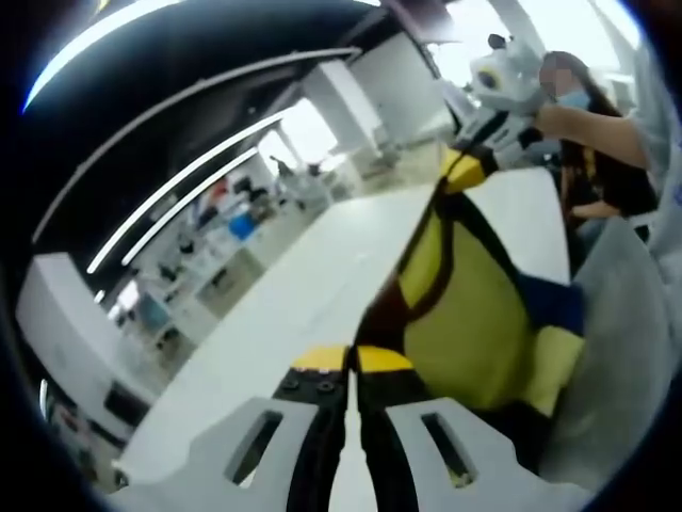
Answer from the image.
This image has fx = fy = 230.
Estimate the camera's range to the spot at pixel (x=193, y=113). 7.6 ft
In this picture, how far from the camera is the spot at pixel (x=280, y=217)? 8.2 ft
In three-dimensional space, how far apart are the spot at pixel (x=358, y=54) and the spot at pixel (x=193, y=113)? 11.7 ft
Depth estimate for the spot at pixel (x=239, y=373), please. 1.8 ft
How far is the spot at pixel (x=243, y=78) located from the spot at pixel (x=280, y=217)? 7.5 ft
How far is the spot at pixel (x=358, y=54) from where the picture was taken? 11.7 ft
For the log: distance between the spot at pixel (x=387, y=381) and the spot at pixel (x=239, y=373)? 2.2 ft
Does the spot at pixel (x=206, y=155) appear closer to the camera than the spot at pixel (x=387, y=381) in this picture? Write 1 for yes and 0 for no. 0
